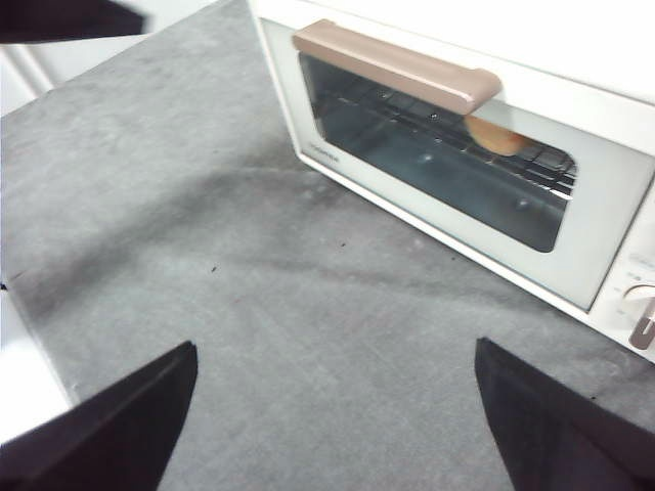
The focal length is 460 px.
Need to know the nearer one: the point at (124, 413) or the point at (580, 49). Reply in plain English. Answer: The point at (124, 413) and the point at (580, 49) differ in depth, and the closer of them is the point at (124, 413).
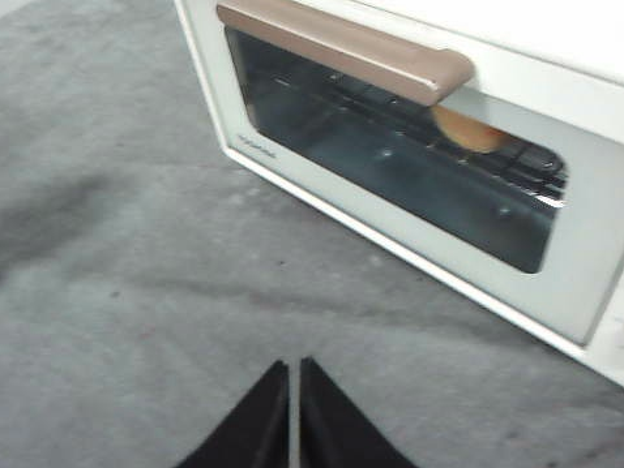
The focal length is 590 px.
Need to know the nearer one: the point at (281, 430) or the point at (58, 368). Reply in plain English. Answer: The point at (281, 430) and the point at (58, 368) differ in depth, and the closer of them is the point at (281, 430).
